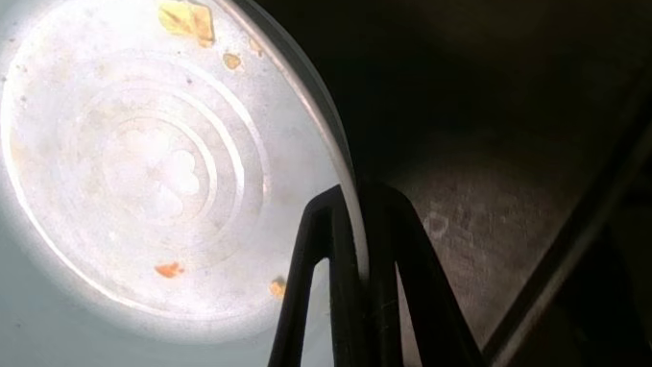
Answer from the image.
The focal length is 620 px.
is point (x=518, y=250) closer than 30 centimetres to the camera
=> Yep
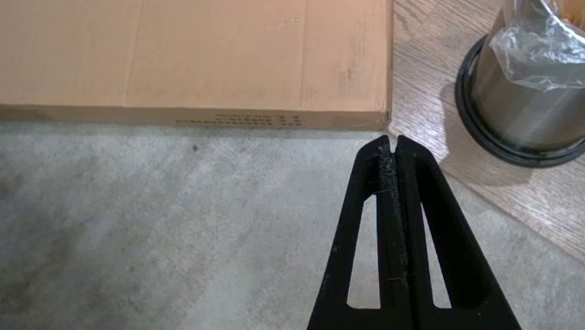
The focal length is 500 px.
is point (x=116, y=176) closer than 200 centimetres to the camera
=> Yep
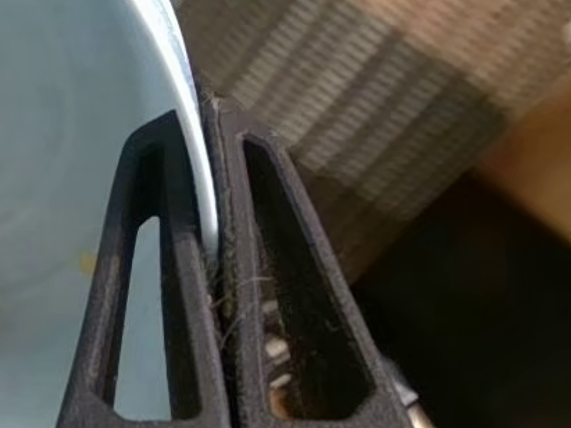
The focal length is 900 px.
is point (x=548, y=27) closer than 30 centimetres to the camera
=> Nope
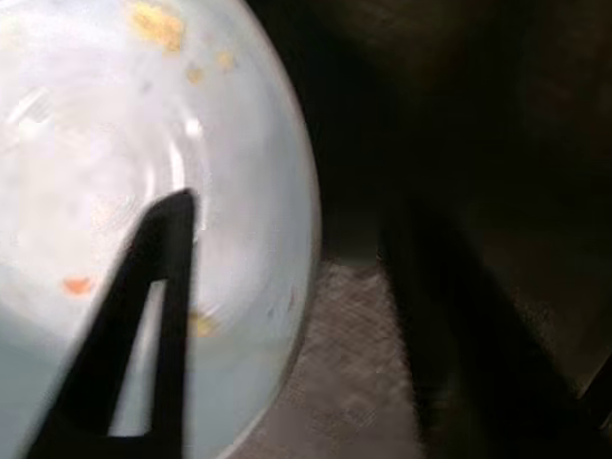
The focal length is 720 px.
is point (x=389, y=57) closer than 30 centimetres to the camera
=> Yep
